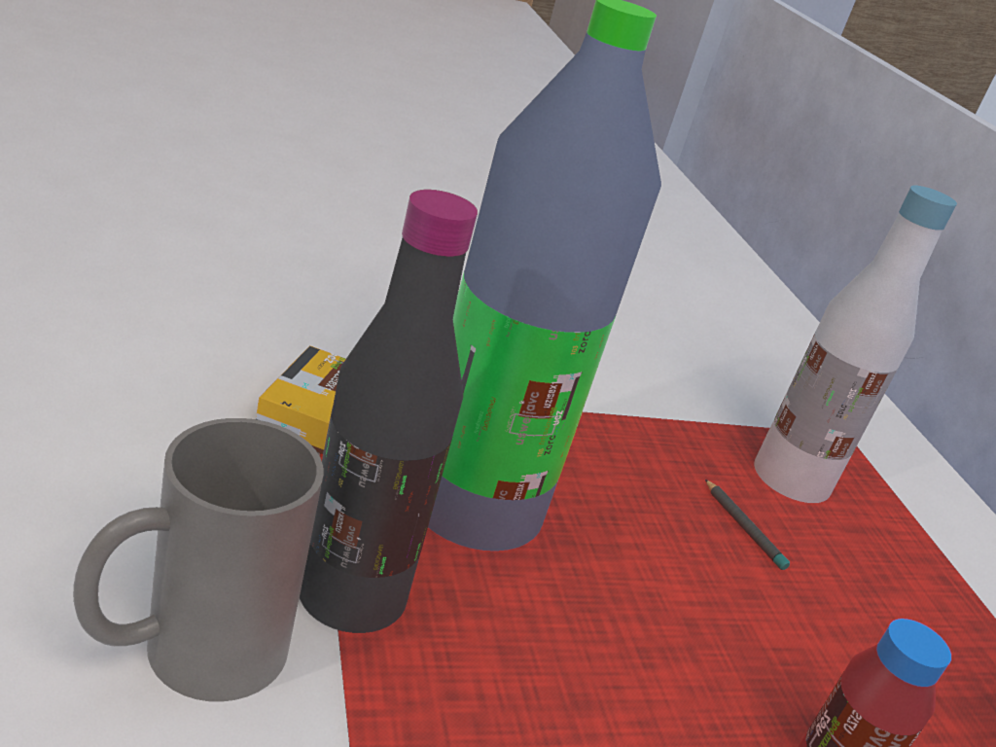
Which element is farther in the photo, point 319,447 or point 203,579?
point 319,447

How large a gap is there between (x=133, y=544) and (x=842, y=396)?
1.513ft

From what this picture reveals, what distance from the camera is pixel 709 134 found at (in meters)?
1.76

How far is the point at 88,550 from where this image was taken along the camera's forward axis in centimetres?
41.5

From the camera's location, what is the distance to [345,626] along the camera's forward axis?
1.710ft

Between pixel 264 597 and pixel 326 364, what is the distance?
0.862 ft

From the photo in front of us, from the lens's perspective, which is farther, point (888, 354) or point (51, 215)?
point (51, 215)

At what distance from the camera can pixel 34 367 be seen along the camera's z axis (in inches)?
25.50

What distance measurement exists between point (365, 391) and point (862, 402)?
0.39 m

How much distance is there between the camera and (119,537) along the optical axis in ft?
1.36

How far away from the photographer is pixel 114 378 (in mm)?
658

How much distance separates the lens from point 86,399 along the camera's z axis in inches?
24.92

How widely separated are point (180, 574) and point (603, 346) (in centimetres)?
25.3

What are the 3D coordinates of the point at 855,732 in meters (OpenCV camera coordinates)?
(0.172, 0.173, 0.485)

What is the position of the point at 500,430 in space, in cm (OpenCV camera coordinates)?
(0.1, 3.2, 55.8)

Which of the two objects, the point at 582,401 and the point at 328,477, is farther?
the point at 582,401

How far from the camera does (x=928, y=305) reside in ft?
3.99
